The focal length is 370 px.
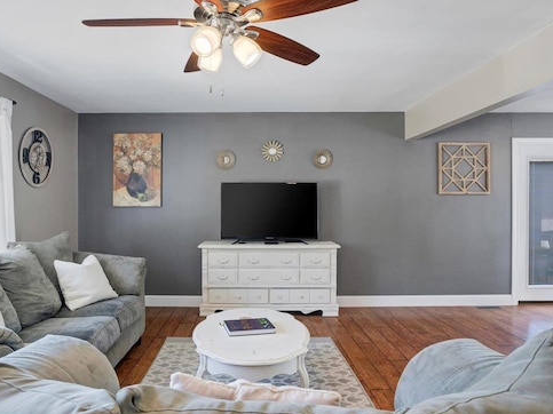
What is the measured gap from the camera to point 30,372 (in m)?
0.89

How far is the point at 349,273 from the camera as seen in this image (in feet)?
15.5

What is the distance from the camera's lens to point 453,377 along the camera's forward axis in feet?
3.72

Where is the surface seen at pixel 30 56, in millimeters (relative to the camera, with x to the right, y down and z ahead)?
(-1930, -1180, 2750)

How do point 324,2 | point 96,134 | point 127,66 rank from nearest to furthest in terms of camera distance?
1. point 324,2
2. point 127,66
3. point 96,134

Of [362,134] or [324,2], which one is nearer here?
[324,2]

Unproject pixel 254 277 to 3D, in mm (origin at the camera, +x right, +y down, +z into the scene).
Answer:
(-256, 804, 4188)

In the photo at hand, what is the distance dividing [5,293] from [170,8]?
209cm

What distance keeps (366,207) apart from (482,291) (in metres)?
1.81

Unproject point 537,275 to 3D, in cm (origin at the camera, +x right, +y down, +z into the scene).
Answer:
(334, 87, 496)

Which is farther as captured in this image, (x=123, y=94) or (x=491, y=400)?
(x=123, y=94)

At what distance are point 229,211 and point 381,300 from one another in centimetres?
223

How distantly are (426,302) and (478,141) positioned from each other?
2143mm

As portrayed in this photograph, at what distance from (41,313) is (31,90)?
2.36 metres

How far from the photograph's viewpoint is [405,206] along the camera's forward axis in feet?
15.7

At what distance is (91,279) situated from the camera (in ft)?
9.62

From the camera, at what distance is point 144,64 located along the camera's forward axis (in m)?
2.96

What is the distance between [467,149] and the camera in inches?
189

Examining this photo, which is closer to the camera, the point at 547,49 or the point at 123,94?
the point at 547,49

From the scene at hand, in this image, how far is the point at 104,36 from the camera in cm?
243

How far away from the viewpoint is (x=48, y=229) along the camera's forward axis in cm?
391

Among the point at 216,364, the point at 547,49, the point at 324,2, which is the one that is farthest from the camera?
the point at 547,49

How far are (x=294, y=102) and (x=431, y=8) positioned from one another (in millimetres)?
2141
